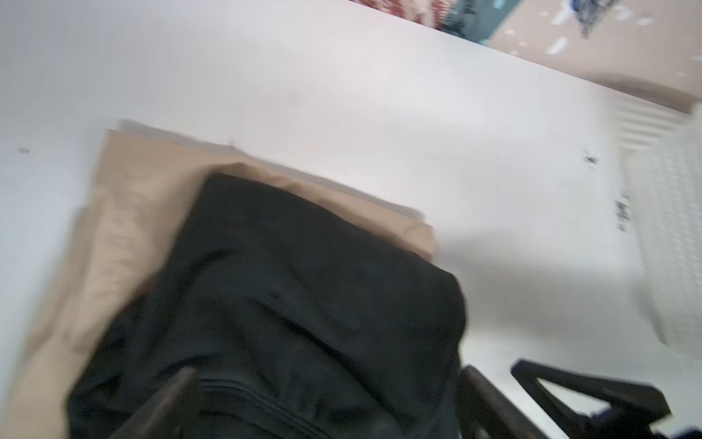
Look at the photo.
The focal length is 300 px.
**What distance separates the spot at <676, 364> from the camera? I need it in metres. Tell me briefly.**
The depth of the spot at <676, 364> is 0.483 metres.

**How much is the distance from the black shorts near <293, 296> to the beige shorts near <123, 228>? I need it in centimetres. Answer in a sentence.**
The distance of the black shorts near <293, 296> from the beige shorts near <123, 228> is about 14.1 centimetres.

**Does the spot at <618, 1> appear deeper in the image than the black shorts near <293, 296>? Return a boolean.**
True

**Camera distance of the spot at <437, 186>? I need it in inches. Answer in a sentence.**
In this image, the depth of the spot at <437, 186> is roughly 15.0 inches.

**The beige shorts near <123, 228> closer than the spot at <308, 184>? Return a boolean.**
True

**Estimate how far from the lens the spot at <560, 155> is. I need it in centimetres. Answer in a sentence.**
The camera is separated from the spot at <560, 155> by 47.8 centimetres.

